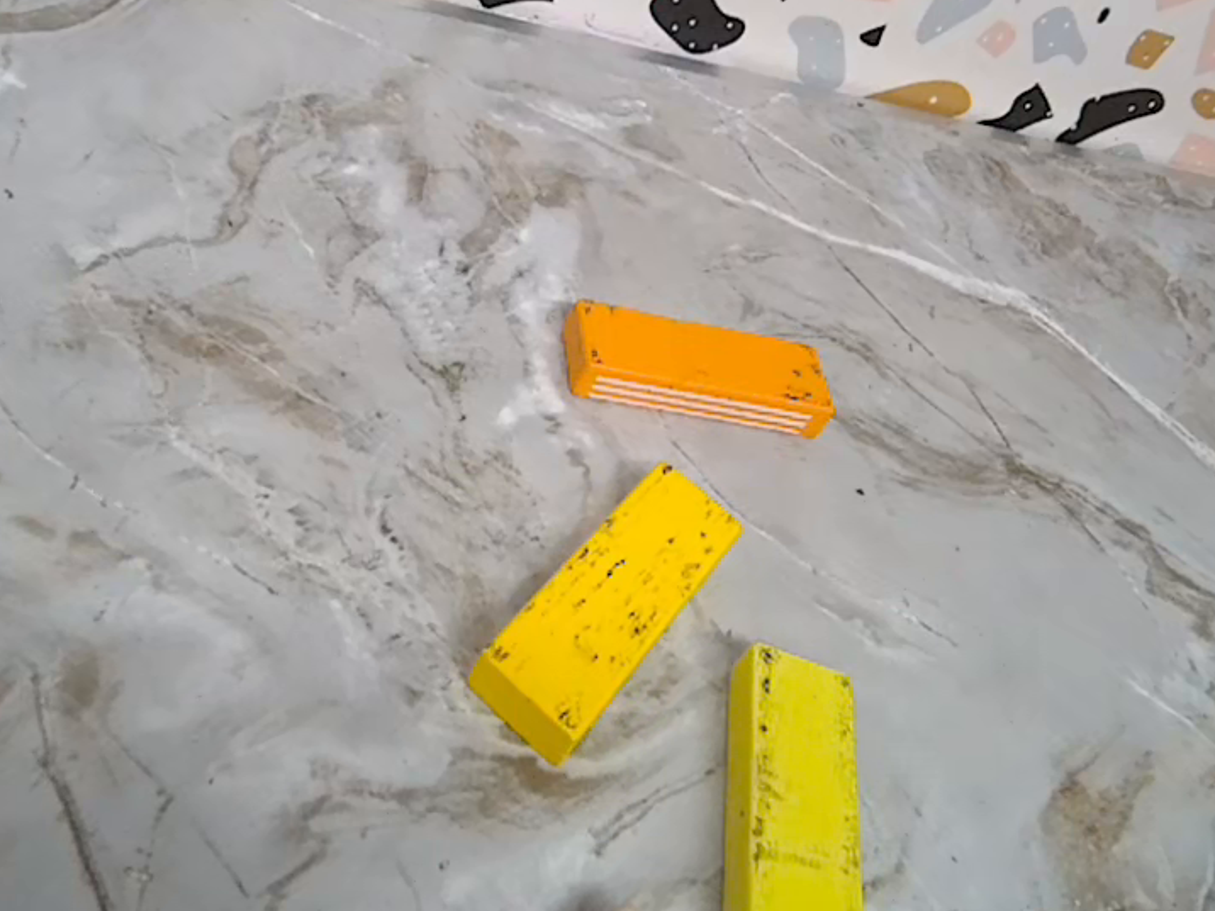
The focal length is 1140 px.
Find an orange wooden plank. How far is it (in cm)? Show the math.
Position in the image: (645, 360)
Edges: (565, 345), (828, 392)
Apparent span = √((828 - 565)² + (392 - 345)²) = 267 px
Real span ≈ 8.9 cm
Depth = focal length · real span / apparent span = 1140 · 8.9 / 267 = 38.0 cm
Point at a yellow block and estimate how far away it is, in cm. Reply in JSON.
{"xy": [577, 642], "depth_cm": 28.1}
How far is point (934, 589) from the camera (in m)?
0.350
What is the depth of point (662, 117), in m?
0.466
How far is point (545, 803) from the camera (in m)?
0.269
